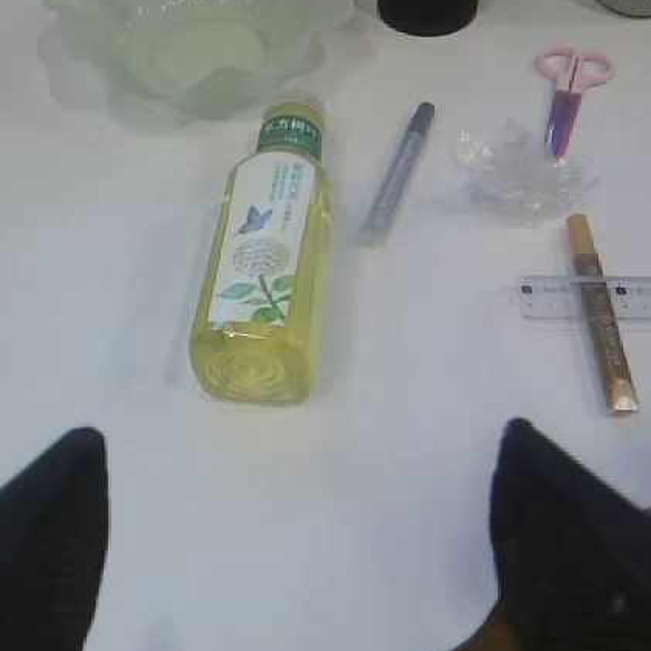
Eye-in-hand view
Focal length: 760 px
* **the gold pen distance to camera:** 0.395 meters
* **lateral correction for the gold pen:** right: 0.164 meters
